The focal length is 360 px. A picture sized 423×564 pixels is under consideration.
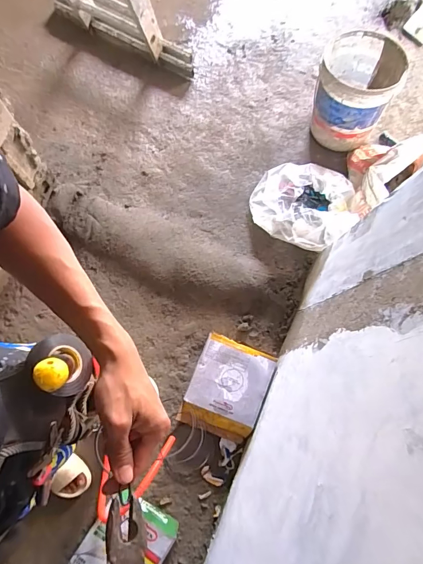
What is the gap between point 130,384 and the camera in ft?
1.15

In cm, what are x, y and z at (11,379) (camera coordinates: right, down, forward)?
(-20.3, 10.0, 37.8)

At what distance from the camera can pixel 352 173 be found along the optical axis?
1409mm

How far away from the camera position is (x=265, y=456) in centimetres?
99.2

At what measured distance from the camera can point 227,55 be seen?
5.152 feet

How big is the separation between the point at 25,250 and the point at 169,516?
3.789 feet

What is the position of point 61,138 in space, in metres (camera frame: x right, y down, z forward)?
(-0.599, -0.573, 1.486)

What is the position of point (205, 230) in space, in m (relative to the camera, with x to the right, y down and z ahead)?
(-0.022, -0.198, 1.409)

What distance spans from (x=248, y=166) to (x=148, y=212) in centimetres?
45.0

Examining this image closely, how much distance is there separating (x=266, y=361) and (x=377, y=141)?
1.04 m

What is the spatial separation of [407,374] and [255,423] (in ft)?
2.49

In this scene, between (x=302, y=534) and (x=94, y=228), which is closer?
(x=302, y=534)

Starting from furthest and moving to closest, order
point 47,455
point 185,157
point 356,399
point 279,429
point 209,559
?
point 185,157, point 209,559, point 279,429, point 356,399, point 47,455

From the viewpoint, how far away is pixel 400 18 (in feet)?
5.12

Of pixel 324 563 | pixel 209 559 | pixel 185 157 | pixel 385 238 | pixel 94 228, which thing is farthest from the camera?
pixel 185 157

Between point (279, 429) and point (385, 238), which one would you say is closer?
point (385, 238)

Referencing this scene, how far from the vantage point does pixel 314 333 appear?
1028 mm

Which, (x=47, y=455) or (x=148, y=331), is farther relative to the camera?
(x=148, y=331)

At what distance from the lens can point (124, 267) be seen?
1351 millimetres

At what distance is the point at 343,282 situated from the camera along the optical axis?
953 millimetres

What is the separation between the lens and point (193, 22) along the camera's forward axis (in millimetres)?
1597

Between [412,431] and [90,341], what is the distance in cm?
41.5

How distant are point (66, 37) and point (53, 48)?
0.08 metres
